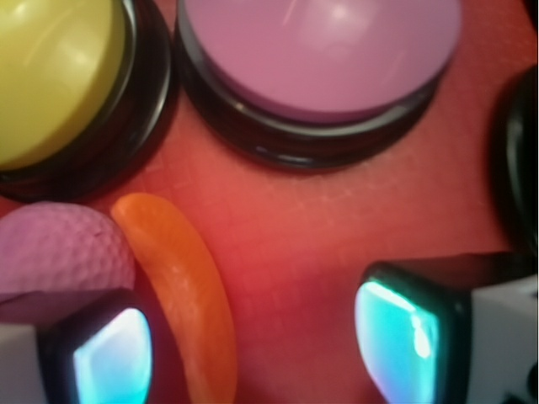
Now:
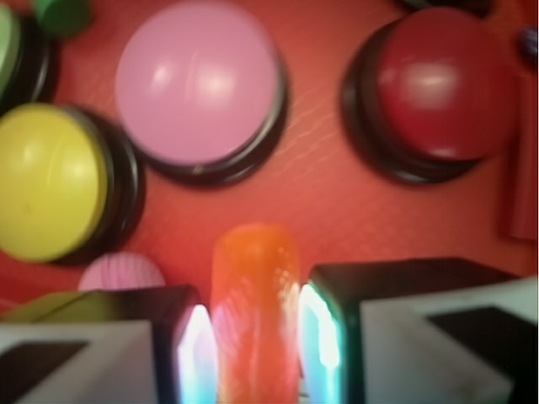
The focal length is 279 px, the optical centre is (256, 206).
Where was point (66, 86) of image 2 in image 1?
out of view
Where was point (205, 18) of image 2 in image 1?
out of view
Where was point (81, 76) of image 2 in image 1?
out of view
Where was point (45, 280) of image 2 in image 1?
out of view
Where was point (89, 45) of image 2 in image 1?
out of view
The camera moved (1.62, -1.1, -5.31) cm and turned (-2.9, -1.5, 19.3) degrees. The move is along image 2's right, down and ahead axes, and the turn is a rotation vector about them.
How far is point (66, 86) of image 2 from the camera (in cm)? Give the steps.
Same point in image 1: out of view, so can't triangulate
Depth by eye: about 14.0 cm
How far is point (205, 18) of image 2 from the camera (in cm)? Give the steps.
Same point in image 1: out of view, so can't triangulate
Depth by eye: about 10.7 cm
